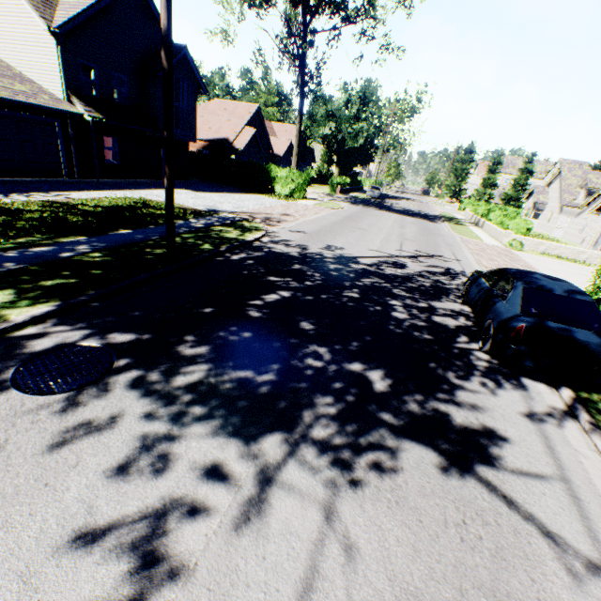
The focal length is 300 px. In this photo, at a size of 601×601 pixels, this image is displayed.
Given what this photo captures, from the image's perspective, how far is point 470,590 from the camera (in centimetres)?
260

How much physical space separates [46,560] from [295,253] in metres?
9.79

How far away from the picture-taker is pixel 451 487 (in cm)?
346

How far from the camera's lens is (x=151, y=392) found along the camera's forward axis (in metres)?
4.01

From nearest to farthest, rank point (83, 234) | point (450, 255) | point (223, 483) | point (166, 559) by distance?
point (166, 559)
point (223, 483)
point (83, 234)
point (450, 255)

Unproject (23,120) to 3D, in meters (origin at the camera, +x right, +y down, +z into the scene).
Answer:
(-13.63, -8.86, 14.81)

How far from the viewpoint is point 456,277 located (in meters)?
11.7

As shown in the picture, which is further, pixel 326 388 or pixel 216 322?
pixel 216 322

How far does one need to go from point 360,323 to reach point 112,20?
2301cm

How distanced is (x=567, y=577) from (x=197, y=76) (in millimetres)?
28899

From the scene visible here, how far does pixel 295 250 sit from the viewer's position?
11539 mm

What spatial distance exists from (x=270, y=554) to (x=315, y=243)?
1135cm

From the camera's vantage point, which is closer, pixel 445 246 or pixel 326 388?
pixel 326 388

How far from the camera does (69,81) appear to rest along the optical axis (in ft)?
52.9

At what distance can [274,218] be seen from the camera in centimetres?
1647

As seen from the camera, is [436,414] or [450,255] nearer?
[436,414]

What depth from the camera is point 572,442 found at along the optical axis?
14.7ft

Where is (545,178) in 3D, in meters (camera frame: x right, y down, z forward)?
(57.90, -28.78, 71.12)

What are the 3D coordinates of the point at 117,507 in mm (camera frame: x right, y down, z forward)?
(-1661, 1883, 2732)

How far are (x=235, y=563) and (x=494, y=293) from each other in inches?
279

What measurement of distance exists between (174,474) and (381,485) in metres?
2.23

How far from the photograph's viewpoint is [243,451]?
11.3 feet

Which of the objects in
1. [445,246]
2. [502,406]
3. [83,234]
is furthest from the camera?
[445,246]
